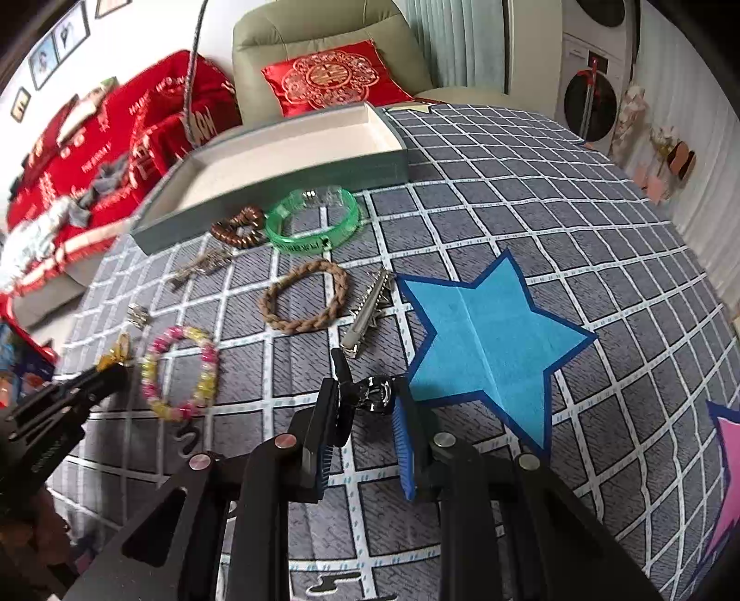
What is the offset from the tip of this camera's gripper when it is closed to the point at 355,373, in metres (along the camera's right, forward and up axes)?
(-0.005, 0.016, 0.007)

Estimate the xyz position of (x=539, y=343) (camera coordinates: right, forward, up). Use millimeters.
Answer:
(100, 139, -16)

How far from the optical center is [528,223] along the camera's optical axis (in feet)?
0.636

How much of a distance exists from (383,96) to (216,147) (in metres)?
0.613

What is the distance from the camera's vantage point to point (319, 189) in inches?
8.99

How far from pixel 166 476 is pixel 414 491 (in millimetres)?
149

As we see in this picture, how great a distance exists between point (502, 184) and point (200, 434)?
1.023 ft

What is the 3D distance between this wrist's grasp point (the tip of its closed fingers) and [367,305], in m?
0.053

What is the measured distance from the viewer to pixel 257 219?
207 mm

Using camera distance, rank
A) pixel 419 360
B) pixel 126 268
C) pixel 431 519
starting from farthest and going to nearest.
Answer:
pixel 126 268 > pixel 419 360 > pixel 431 519

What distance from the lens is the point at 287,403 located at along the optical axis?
0.139 meters

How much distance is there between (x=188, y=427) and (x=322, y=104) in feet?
2.894

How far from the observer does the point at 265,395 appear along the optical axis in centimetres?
14.2

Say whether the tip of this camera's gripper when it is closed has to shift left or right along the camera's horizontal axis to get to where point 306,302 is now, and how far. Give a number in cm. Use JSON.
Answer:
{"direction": "left", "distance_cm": 3.6}

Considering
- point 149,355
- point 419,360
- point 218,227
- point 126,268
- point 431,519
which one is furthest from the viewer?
point 126,268

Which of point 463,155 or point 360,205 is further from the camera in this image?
point 463,155

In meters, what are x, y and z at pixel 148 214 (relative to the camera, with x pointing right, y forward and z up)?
(-0.249, 0.246, 0.117)

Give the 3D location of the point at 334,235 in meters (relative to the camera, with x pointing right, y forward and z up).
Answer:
(-0.020, 0.196, 0.057)

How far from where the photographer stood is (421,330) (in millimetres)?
154

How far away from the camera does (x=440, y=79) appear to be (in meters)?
0.888

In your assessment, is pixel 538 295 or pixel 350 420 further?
pixel 538 295

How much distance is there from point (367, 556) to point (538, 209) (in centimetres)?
27.6

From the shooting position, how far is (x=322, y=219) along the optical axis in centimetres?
22.2

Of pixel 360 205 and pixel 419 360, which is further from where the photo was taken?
pixel 360 205

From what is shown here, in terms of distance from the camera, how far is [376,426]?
128mm

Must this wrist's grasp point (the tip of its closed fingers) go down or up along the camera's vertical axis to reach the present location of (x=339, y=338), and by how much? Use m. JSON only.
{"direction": "up", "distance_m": 0.024}

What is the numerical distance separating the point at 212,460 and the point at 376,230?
184mm
